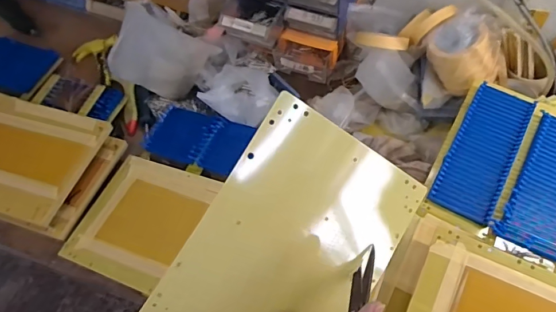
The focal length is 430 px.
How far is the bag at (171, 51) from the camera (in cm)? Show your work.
Edge pixels: (123, 16), (221, 52)
Real size ≈ 19.9 cm
Size in the image = √((221 − 123)² + (52 − 16)²) = 104 px
Distance = focal length × real size / size in the image = 430 × 19.9 / 104 = 82.3 cm
